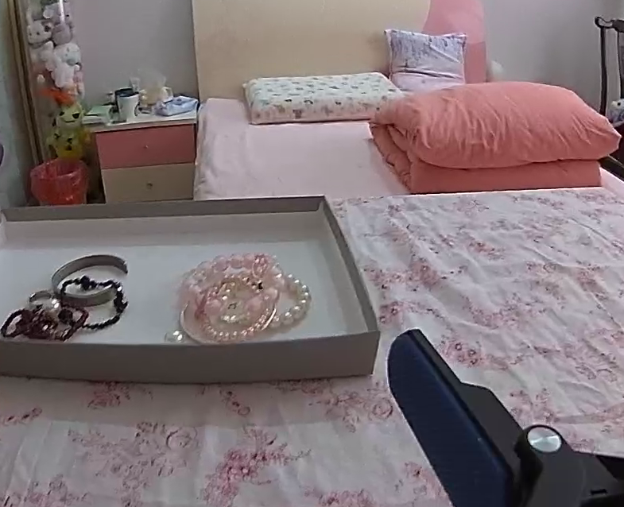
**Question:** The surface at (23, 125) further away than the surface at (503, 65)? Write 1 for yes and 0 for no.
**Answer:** 0

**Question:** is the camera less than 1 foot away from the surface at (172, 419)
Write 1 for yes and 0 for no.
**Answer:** 1

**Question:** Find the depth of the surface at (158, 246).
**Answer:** That's 1.4 feet.

